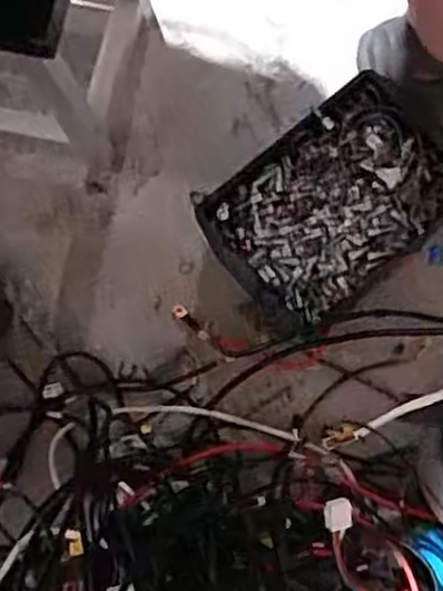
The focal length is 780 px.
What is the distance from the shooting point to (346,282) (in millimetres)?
745

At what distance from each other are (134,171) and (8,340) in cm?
22.4

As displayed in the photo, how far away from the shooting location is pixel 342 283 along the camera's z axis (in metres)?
0.746

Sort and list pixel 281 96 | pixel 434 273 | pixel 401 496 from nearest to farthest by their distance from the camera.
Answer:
pixel 401 496 < pixel 434 273 < pixel 281 96

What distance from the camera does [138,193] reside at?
862 mm

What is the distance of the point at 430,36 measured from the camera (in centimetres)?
68.7

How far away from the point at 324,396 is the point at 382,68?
337 mm

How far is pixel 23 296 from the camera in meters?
0.824

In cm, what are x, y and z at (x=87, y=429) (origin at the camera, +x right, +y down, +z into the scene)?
(-13.1, 13.4, 78.3)

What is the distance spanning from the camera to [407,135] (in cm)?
78.6

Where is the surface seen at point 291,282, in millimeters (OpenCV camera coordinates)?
(69, -12, 762)

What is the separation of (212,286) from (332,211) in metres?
0.152

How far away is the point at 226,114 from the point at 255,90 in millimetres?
41

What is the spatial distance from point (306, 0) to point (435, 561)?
622 mm

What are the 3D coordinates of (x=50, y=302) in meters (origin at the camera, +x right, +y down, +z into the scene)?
(-0.176, 0.009, 0.841)

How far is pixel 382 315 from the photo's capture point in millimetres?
769

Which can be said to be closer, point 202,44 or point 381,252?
point 381,252

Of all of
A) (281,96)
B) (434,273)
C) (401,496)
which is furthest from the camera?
(281,96)

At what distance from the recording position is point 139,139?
34.58 inches

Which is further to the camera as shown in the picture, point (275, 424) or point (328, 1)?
point (328, 1)

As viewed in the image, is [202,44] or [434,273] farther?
[202,44]

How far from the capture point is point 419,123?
2.570 ft

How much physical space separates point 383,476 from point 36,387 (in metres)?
0.361
